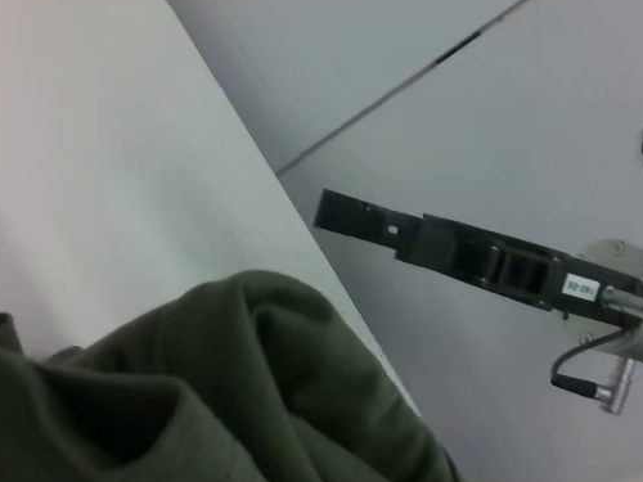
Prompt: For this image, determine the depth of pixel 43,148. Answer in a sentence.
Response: Pixel 43,148 is at a depth of 44.1 cm.

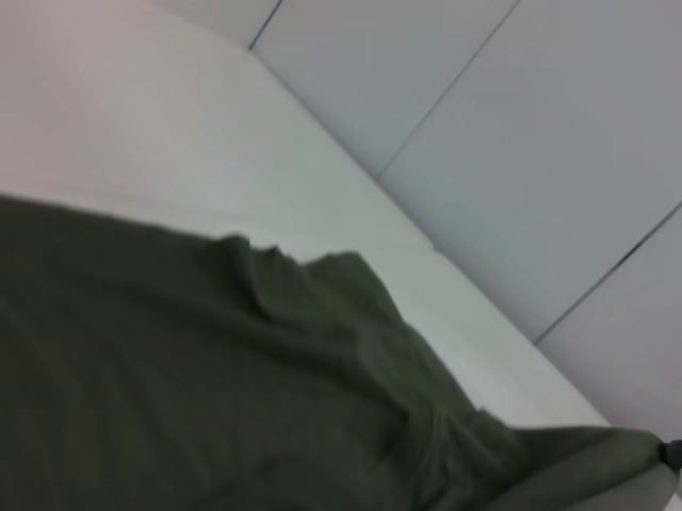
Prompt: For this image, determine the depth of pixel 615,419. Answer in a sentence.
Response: Pixel 615,419 is at a depth of 93.9 cm.

